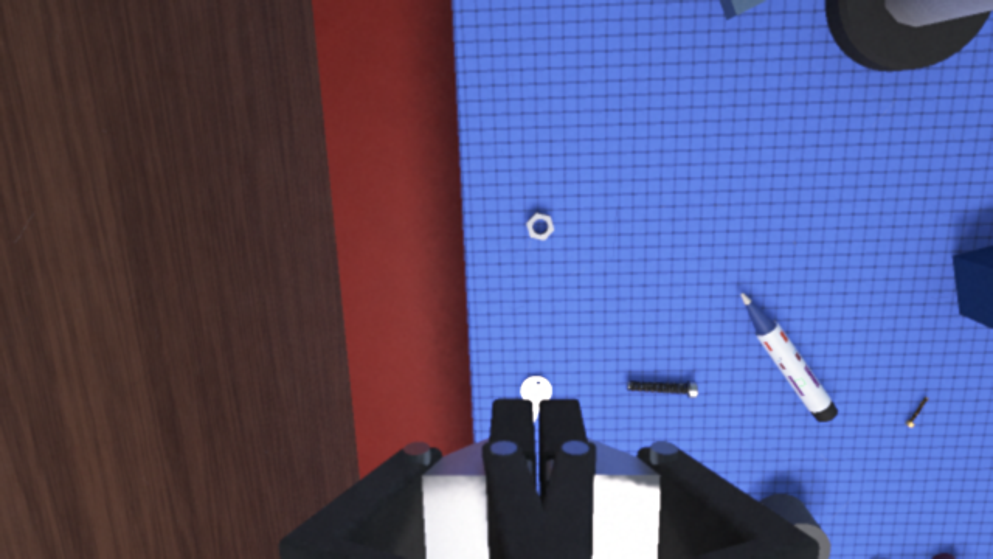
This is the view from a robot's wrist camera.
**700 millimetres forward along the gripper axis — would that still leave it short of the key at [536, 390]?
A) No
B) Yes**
A

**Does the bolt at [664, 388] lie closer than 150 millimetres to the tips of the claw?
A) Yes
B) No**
B

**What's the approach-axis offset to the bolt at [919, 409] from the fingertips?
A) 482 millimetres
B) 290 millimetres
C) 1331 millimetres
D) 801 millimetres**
B

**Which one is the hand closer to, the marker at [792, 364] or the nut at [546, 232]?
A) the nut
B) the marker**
A

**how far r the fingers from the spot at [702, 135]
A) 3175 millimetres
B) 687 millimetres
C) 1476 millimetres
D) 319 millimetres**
D

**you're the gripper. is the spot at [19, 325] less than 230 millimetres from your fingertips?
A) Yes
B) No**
B

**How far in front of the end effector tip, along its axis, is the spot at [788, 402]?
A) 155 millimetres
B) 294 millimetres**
B

